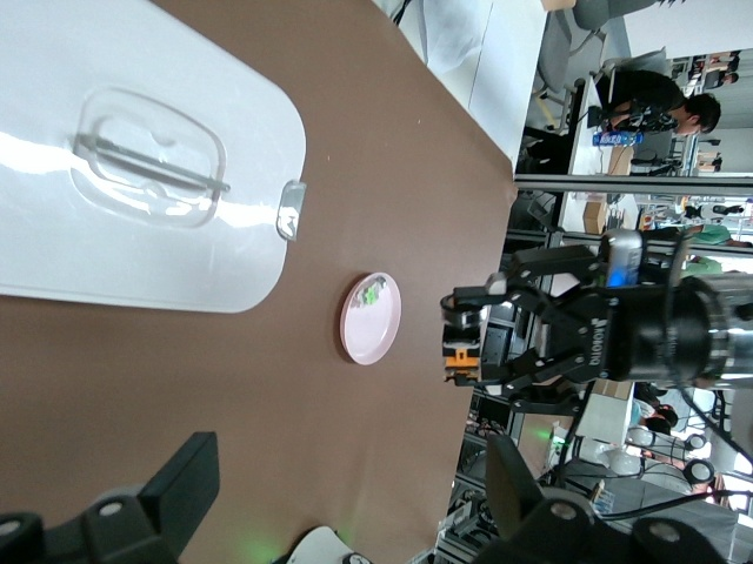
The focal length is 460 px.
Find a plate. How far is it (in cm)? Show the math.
Pixel: (370, 320)
Edge pixels: (359, 363), (381, 273)
Apparent size = √((381 − 359)² + (363 − 273)²) = 93 px
Real size ≈ 17.9 cm
Distance from the camera = focal length × real size / apparent size = 460 × 17.9 / 93 = 88.5 cm
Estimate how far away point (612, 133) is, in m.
2.11
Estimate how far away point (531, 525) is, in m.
0.10
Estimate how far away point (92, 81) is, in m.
0.32
